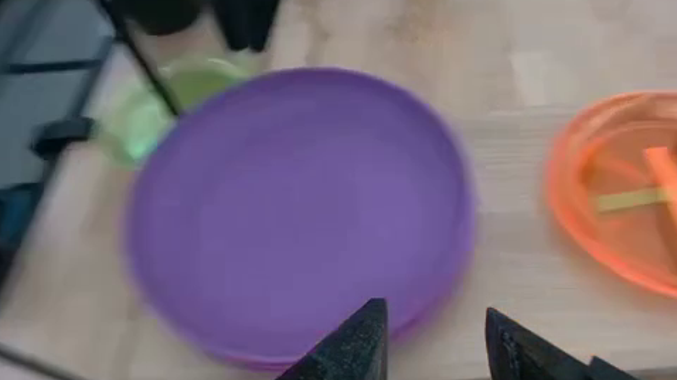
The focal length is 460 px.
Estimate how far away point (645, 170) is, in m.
0.290
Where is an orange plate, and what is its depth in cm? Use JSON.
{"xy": [625, 237], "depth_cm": 26.7}
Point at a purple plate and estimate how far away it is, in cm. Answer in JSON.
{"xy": [298, 204], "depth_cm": 27.9}
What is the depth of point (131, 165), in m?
0.394
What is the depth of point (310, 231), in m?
0.270
